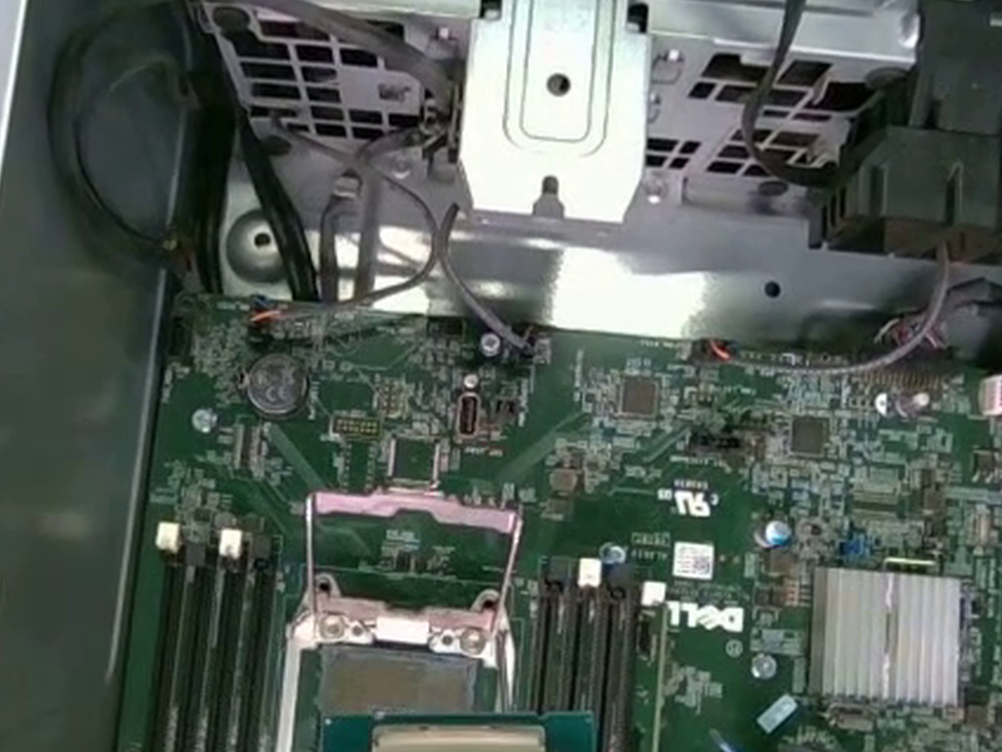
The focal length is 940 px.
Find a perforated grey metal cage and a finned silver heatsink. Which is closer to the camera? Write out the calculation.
Perforated grey metal cage: at (562, 55), depth ≈ 24.4 cm
Finned silver heatsink: at (885, 635), depth ≈ 30.0 cm
Comparison: 24.4 < 30.0
Closer: perforated grey metal cage
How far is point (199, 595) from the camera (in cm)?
30.9
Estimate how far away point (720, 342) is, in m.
0.32
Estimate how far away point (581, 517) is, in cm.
31.5
